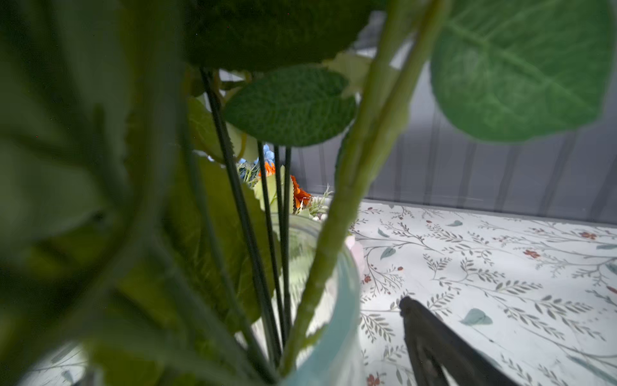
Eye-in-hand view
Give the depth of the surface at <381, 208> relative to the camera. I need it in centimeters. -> Around 43.5 cm.
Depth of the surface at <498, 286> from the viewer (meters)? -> Around 0.258 m.
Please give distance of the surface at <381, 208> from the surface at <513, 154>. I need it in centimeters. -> Around 21.6 cm.
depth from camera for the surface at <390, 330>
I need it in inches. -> Around 9.2 in.
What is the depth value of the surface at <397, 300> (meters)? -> Around 0.261 m.
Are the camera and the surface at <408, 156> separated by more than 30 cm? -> Yes.
